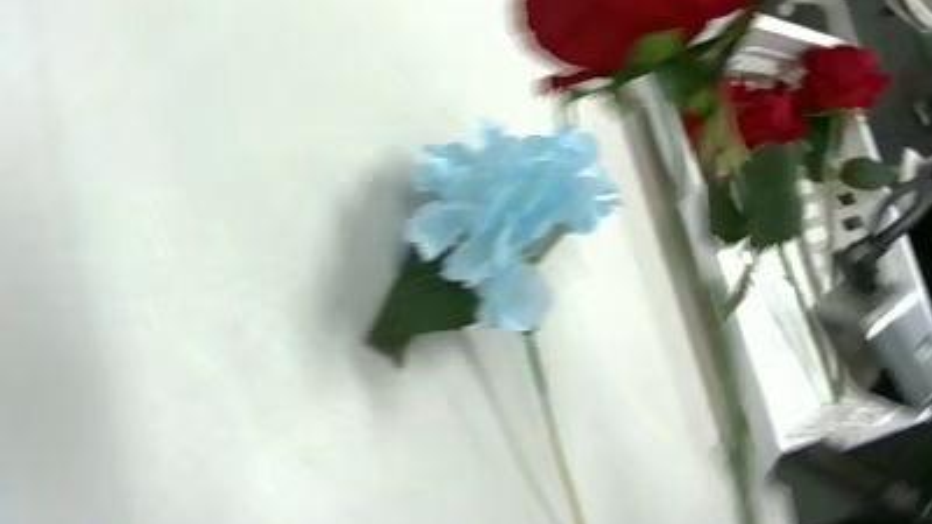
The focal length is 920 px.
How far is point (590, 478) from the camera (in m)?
0.575
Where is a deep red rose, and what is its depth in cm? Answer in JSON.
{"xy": [825, 80], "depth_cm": 85.5}
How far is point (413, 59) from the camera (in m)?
0.574
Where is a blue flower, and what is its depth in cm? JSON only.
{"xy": [490, 220], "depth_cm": 45.0}
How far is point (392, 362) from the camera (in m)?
0.479
